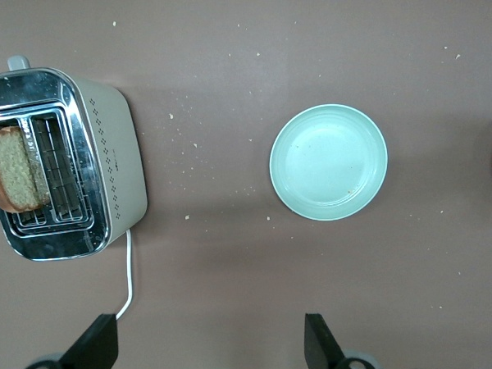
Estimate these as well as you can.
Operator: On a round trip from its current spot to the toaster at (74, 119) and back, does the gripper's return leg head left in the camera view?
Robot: no
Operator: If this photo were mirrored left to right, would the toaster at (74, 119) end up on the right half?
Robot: yes
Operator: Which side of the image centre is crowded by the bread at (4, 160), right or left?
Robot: left
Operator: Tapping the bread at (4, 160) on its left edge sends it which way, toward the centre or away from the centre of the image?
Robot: toward the centre
